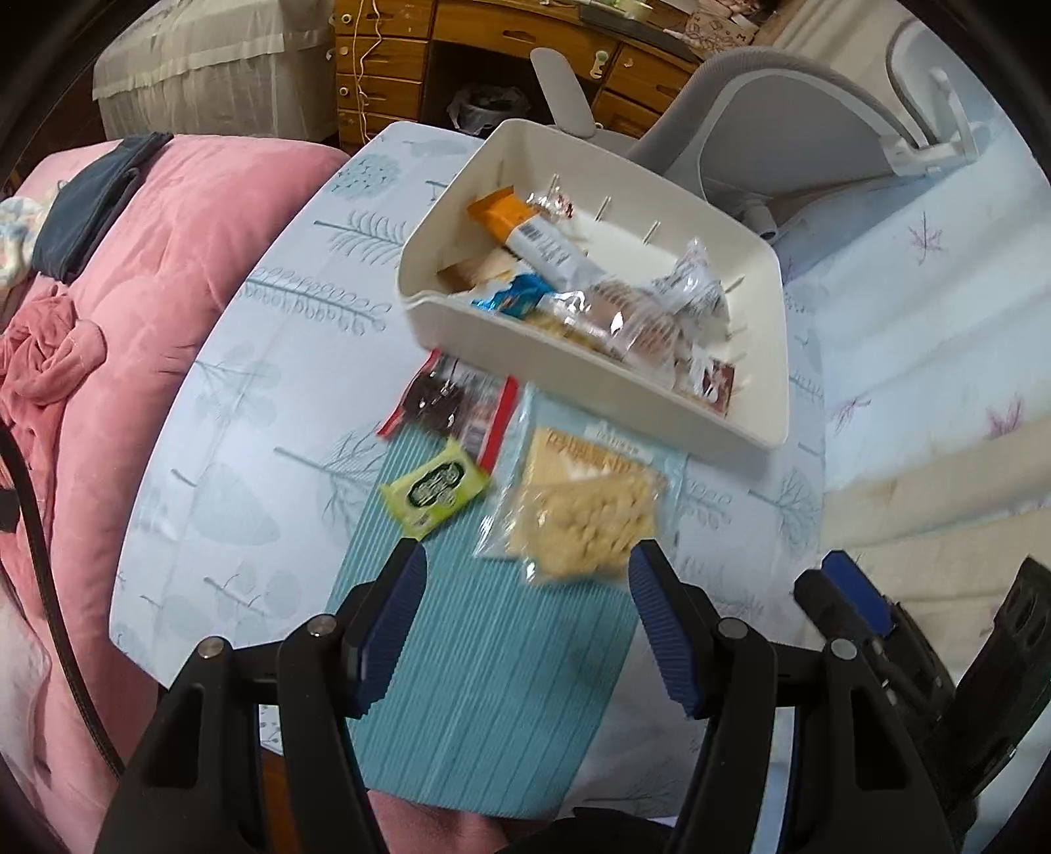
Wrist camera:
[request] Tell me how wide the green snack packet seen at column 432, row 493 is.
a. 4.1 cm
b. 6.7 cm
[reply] a
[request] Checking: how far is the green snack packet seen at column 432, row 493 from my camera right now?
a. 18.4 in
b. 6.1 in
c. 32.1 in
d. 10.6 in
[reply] d
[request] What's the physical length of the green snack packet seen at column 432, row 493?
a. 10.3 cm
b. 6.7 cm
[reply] b
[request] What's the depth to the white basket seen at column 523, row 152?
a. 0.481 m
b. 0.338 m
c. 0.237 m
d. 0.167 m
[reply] b
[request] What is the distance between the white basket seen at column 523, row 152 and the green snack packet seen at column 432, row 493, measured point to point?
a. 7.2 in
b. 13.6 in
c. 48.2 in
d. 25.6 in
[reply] b
